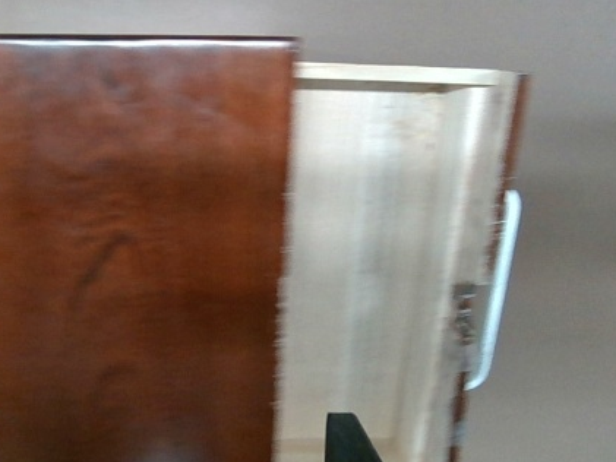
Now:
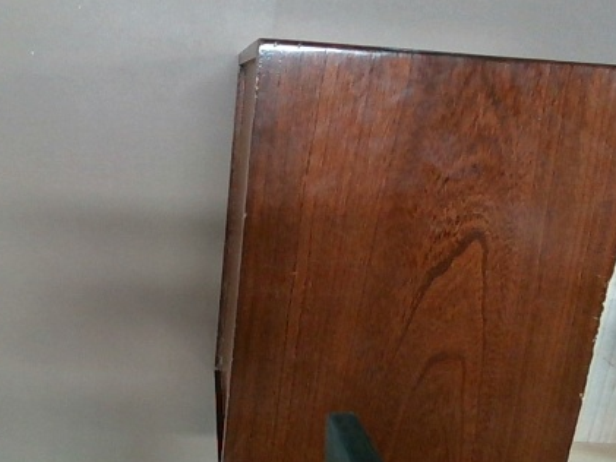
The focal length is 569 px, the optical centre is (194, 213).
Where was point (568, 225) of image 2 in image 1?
[225, 221]
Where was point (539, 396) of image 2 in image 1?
[230, 407]
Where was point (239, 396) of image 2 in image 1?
out of view
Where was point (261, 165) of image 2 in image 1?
out of view
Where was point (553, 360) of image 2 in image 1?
[238, 367]
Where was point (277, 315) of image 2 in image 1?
out of view
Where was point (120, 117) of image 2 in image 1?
out of view
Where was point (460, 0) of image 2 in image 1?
out of view
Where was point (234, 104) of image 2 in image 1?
out of view
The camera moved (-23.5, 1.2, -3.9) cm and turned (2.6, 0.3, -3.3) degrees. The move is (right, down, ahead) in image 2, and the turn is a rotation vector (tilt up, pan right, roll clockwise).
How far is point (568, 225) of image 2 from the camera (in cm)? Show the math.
Match in image 1: (225, 221)
Lens distortion: small
Without the rotation = (225, 221) rotated by (-2.6, -0.3, 3.3) degrees = (221, 249)
Shift in x = 221 - 568 = -347 px
Pixels from centre = 221 - 194 = 27 px
Depth = (focal length * move right - pixels from centre * move ahead) / shift = (569 * (-23.5) - 27 * (-3.9)) / (-347) = (-13371.5 - (-105.3)) / (-347) = -13266.2 / (-347) = 38.2 cm
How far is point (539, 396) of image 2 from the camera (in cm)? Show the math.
Match in image 1: (230, 407)
Lens distortion: small
Without the rotation = (230, 407) rotated by (-2.6, -0.3, 3.3) degrees = (215, 438)
Shift in x = 215 - 539 = -324 px
Pixels from centre = 215 - 194 = 21 px
Depth = (focal length * move right - pixels from centre * move ahead) / shift = (569 * (-23.5) - 21 * (-3.9)) / (-324) = (-13371.5 - (-81.9)) / (-324) = -13289.6 / (-324) = 41.0 cm
